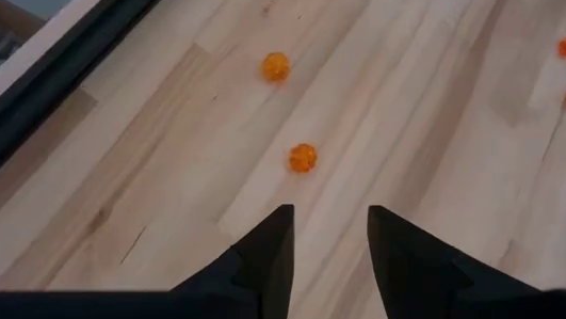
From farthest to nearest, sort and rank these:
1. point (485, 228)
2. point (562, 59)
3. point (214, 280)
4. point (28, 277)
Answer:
point (562, 59)
point (485, 228)
point (28, 277)
point (214, 280)

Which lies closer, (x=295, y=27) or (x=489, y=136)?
(x=295, y=27)

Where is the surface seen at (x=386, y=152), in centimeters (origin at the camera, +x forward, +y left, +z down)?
(30.5, -9.3, -0.7)

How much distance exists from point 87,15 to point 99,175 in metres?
0.11

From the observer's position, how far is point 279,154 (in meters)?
0.28

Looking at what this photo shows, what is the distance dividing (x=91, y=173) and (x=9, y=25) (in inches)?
10.90

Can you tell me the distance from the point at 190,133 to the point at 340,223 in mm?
139

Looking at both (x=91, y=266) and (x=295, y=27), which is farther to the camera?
(x=295, y=27)

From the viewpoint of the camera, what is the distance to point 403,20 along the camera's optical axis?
13.02 inches

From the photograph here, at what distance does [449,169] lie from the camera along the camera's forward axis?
0.32 meters

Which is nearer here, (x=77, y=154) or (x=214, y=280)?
(x=214, y=280)

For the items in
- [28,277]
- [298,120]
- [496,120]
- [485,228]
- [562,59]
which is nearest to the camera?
[28,277]

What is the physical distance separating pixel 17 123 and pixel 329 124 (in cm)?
21.4

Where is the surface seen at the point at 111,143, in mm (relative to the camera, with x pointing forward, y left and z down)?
(246, 118, -11)

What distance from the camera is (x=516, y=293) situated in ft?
0.18

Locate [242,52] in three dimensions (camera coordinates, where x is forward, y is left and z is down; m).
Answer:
(0.281, 0.032, -0.086)

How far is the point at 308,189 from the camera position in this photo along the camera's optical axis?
11.03 inches

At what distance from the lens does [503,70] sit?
0.36m

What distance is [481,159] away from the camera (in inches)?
13.16

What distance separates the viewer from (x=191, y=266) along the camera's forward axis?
0.25m

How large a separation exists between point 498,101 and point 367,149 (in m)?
0.17

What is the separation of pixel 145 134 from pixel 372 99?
0.627 feet

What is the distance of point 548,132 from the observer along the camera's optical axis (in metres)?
0.37
